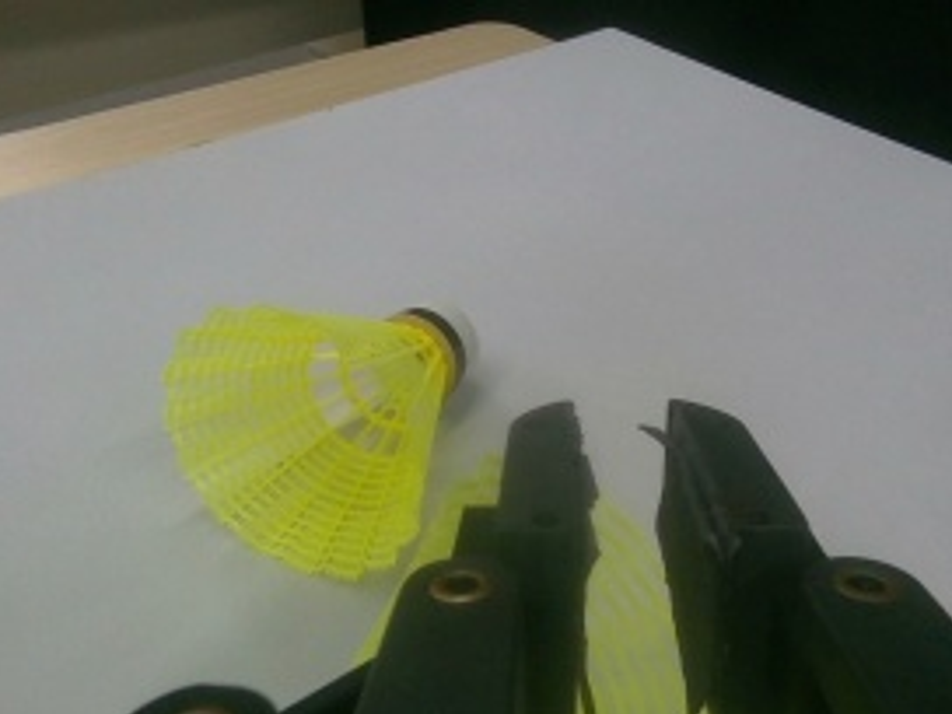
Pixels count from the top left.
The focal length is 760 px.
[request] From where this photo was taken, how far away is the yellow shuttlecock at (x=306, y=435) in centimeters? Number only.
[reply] 18.6
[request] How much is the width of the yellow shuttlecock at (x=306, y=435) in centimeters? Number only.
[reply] 5.8
